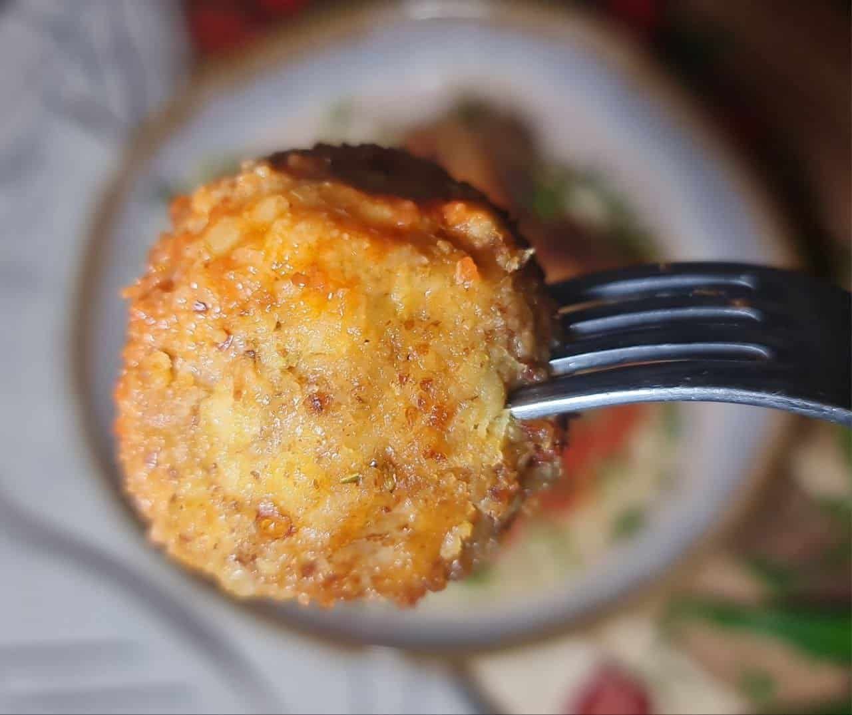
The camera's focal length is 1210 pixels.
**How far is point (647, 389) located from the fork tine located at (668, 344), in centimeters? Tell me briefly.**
As the crow flies, point (647, 389) to the fork tine located at (668, 344) is 1.1 cm.

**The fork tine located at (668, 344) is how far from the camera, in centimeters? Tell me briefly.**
The camera is separated from the fork tine located at (668, 344) by 16.3 cm.

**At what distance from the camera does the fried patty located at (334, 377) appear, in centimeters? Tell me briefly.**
The camera sees the fried patty located at (334, 377) at a depth of 14.4 cm.

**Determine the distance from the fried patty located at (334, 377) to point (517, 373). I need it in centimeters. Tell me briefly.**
Taking depth into account, the fried patty located at (334, 377) and point (517, 373) are 2.3 cm apart.

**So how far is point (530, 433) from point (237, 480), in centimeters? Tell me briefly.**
The actual distance between point (530, 433) and point (237, 480) is close to 3.7 cm.

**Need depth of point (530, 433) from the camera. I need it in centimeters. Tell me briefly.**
In camera coordinates, point (530, 433) has a depth of 15.4 cm.

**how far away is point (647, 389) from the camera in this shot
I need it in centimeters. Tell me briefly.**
Looking through the camera, point (647, 389) is about 15.5 cm away.

